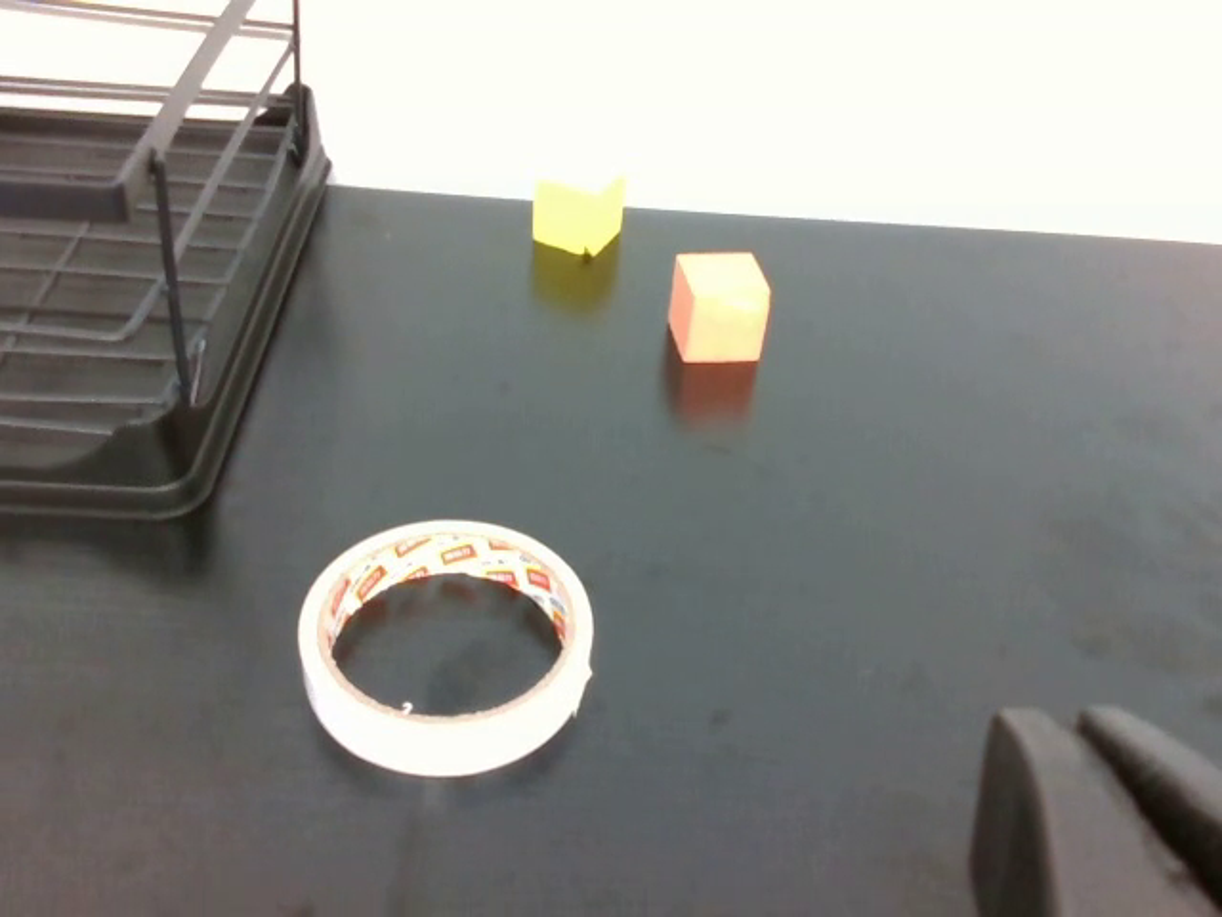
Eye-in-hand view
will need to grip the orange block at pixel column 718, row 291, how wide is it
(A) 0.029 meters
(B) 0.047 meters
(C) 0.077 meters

B

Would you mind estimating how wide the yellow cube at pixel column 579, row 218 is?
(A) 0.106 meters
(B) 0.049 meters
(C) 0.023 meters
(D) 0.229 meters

B

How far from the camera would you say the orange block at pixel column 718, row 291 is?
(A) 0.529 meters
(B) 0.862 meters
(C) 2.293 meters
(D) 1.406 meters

A

